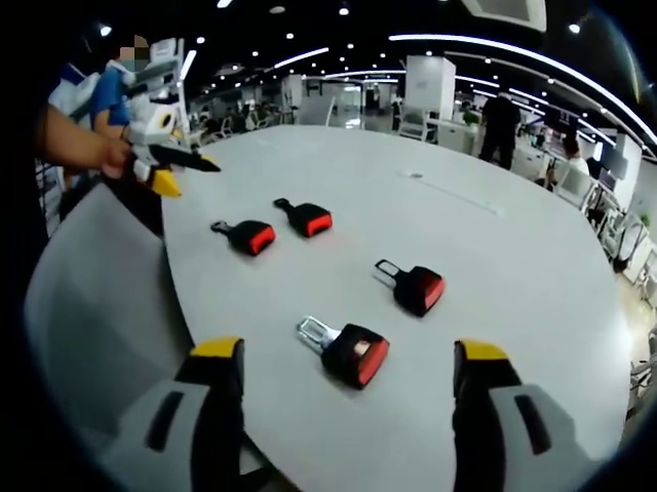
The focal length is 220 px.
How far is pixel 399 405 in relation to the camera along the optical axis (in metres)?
0.151

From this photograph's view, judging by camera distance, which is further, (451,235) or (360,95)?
(360,95)

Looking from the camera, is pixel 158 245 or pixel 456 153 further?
pixel 456 153

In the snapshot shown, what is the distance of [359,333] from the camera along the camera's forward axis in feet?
0.596

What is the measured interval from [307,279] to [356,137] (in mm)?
1013

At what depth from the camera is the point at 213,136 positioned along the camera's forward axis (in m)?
3.771

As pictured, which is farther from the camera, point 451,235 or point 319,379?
point 451,235

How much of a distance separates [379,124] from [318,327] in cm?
571.2

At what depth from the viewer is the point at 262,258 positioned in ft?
1.004

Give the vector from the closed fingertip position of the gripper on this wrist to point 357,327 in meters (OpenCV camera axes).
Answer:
(0.014, 0.010, 0.064)

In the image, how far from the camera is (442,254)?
307 mm

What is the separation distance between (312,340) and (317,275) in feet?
0.311

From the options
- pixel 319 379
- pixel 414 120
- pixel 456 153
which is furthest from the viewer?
pixel 414 120

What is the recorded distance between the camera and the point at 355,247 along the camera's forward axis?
1.062 ft

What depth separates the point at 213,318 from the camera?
0.222 m

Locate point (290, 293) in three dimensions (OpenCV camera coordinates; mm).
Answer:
(-58, 54, 256)

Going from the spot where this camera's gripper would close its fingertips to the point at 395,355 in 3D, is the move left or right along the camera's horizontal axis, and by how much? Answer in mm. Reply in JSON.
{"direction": "right", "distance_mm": 53}

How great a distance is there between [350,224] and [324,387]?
0.265 metres

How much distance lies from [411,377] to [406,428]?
53 millimetres

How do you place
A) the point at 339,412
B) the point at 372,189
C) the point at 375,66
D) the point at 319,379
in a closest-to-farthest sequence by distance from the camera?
the point at 339,412 < the point at 319,379 < the point at 372,189 < the point at 375,66

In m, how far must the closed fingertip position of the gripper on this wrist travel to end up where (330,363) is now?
0.062

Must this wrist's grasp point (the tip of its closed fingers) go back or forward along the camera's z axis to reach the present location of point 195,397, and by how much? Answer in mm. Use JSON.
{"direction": "back", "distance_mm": 72}

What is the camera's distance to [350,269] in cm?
28.8

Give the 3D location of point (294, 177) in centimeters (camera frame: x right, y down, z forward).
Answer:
(-12.1, -19.7, 56.5)

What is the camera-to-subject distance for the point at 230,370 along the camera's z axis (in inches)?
2.97

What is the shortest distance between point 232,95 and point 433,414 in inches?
277.83

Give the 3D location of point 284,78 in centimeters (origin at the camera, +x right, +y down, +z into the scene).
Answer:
(-157.0, -505.0, 477.6)
